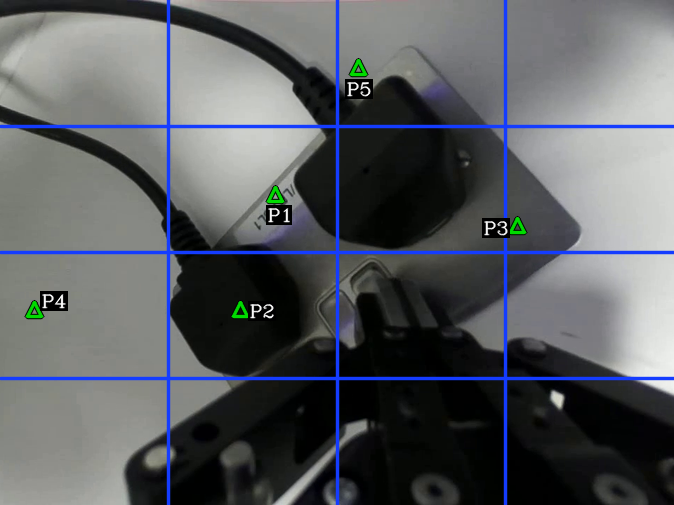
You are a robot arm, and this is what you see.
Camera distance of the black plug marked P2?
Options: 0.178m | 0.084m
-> 0.178m
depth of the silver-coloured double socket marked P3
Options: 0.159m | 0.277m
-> 0.159m
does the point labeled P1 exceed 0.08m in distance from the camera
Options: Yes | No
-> Yes
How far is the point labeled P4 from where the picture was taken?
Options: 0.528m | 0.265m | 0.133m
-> 0.265m
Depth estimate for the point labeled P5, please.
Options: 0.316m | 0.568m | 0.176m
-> 0.176m
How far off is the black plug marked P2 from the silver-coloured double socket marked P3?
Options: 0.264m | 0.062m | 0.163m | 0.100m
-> 0.100m
